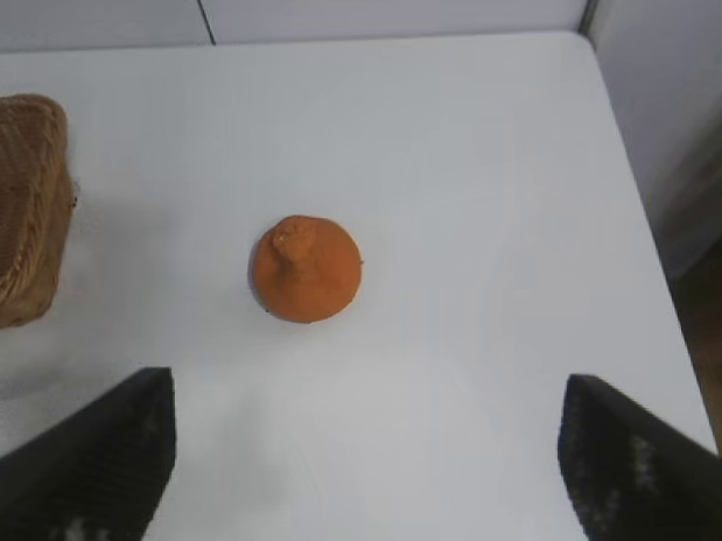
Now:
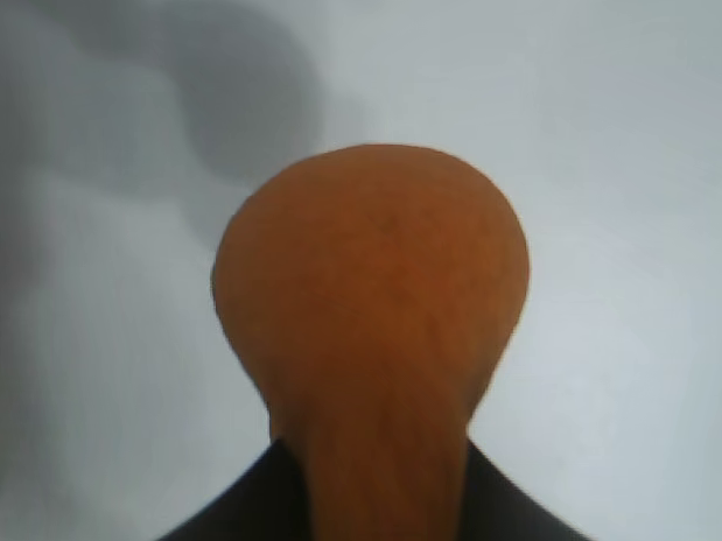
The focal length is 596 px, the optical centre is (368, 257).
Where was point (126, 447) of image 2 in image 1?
[115, 298]
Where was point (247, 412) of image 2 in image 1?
[209, 267]
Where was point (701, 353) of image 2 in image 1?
[531, 212]
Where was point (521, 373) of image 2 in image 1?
[408, 231]
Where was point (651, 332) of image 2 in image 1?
[495, 200]
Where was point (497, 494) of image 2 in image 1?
on the gripper
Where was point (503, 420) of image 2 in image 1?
[396, 265]
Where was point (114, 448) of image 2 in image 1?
[106, 299]
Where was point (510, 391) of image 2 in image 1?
[400, 244]
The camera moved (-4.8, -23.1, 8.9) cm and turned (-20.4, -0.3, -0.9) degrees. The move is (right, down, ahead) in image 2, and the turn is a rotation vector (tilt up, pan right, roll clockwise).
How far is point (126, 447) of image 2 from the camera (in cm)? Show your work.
Same point in image 1: (115, 298)
Lens distortion: small
Without the rotation = (115, 298) rotated by (20.4, 0.3, 0.9) degrees = (109, 77)
Parallax in y = 77 - 447 = -370 px
Pixels from centre = 77 - 257 = -180 px
Depth = (focal length · move down - pixels from centre · move ahead) / parallax = (596 · (-23.1) - (-180) · 8.9) / (-370) = (-13767.6 - (-1602)) / (-370) = -12165.6 / (-370) = 32.9 cm
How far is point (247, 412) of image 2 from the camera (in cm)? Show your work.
Same point in image 1: (209, 267)
Lens distortion: small
Without the rotation = (209, 267) rotated by (20.4, 0.3, 0.9) degrees = (204, 44)
Parallax in y = 44 - 412 = -368 px
Pixels from centre = 44 - 257 = -213 px
Depth = (focal length · move down - pixels from centre · move ahead) / parallax = (596 · (-23.1) - (-213) · 8.9) / (-368) = (-13767.6 - (-1895.7)) / (-368) = -11871.9 / (-368) = 32.3 cm
